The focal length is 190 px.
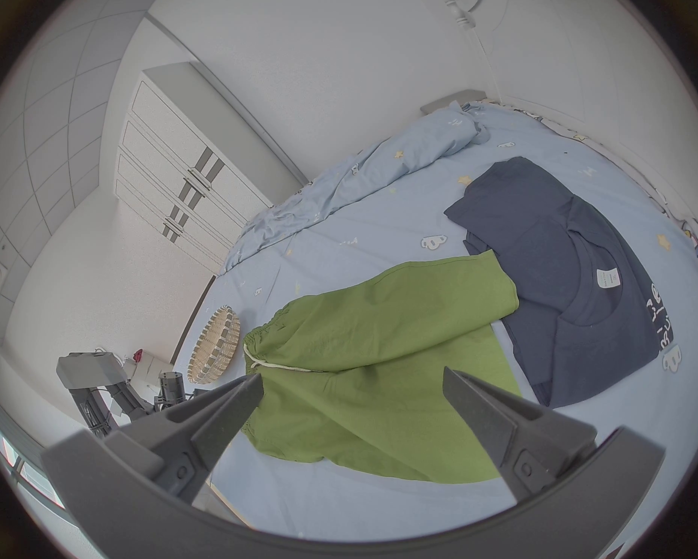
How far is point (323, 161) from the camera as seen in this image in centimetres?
151.6

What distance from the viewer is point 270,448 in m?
0.26

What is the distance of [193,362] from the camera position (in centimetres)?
54.3

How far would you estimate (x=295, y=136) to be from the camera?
4.443ft

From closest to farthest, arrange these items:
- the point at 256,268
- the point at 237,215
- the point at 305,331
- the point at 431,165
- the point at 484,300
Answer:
the point at 484,300 < the point at 305,331 < the point at 431,165 < the point at 256,268 < the point at 237,215

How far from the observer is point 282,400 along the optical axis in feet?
1.01

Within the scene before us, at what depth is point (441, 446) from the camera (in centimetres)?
15.7

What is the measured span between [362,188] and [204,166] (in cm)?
128.9

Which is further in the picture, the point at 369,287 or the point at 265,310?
the point at 265,310

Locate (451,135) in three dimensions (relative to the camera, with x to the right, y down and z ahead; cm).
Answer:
(31.8, -44.3, 47.1)

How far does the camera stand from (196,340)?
0.82 meters

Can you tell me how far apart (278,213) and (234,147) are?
31.22 inches

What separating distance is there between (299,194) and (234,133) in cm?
84.1

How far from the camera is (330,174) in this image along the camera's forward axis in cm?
80.3

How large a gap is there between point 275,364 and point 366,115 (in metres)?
1.63

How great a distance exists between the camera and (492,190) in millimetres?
324

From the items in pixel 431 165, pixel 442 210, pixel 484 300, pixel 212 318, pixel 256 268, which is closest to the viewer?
pixel 484 300

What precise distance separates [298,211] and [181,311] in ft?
10.45

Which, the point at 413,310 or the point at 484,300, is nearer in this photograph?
the point at 484,300

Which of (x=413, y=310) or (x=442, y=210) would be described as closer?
(x=413, y=310)

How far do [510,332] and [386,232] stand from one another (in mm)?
331

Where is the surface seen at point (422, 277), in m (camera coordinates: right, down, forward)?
(0.121, -0.004, 0.307)

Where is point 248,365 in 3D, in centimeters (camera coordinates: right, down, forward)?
(-23.6, 20.2, 40.4)
